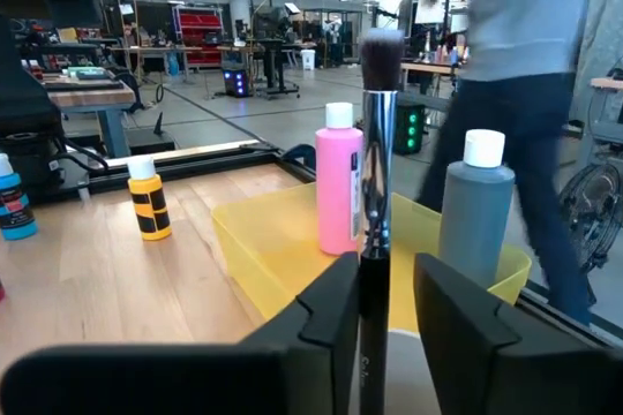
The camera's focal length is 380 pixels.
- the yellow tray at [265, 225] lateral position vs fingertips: left by 0.11 m
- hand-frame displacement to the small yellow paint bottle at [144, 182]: left by 0.25 m, down by 0.07 m, forward by 0.31 m
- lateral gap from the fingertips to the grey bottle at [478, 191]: right by 0.06 m
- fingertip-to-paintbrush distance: 0.06 m
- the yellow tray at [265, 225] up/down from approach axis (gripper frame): down by 0.11 m
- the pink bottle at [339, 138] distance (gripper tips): 0.25 m
